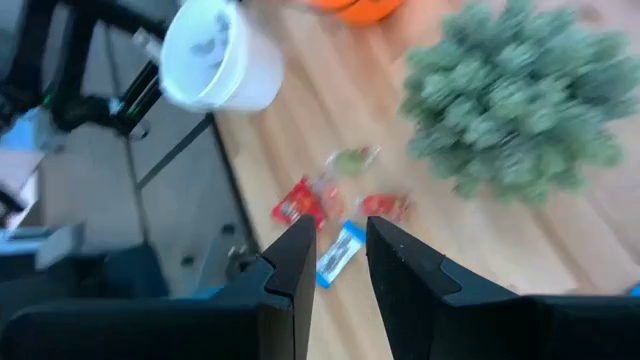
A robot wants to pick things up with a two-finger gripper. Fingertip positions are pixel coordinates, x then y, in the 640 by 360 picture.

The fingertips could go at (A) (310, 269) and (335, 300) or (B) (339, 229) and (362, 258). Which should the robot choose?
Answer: B

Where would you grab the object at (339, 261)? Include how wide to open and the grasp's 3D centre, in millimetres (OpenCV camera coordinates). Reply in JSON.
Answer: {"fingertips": [[327, 242], [356, 270]], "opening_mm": 51, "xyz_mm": [28, 93, 394]}

